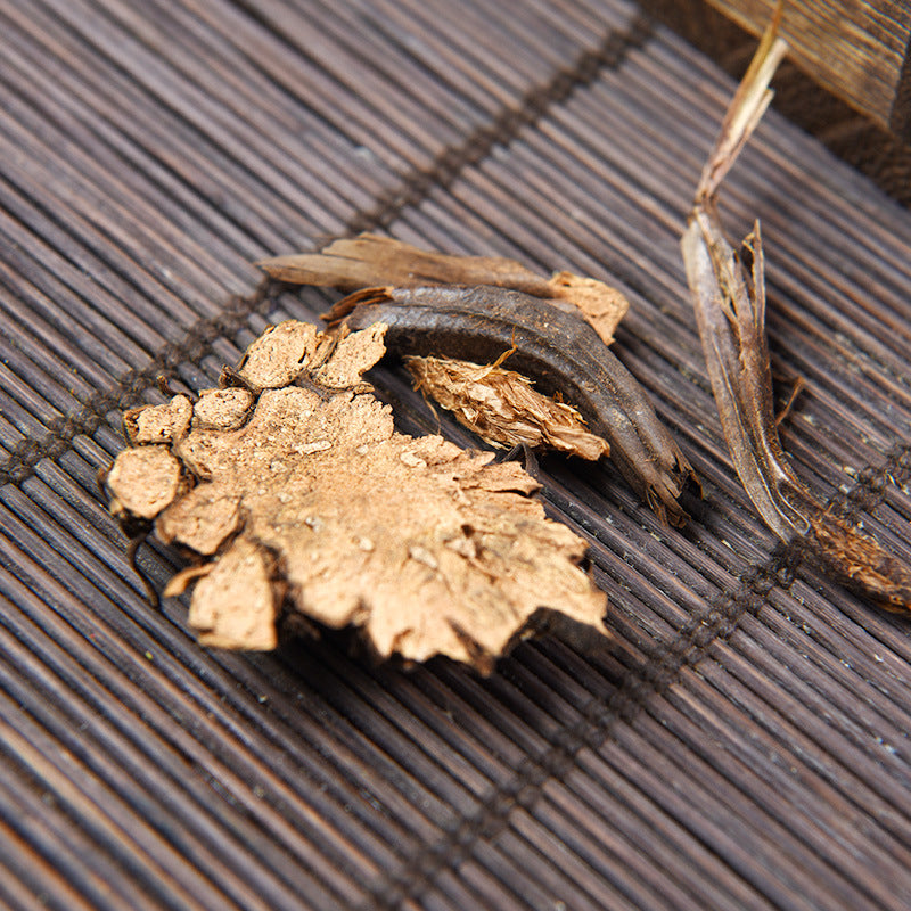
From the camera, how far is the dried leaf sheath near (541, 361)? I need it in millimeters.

About 130 mm

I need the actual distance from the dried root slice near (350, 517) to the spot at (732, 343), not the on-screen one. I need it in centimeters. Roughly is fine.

About 4 cm

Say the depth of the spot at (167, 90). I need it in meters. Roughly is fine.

About 0.15 m

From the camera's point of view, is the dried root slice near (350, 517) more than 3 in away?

Yes

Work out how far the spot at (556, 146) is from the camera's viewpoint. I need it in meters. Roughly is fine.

About 0.15 m

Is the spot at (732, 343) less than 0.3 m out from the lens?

Yes

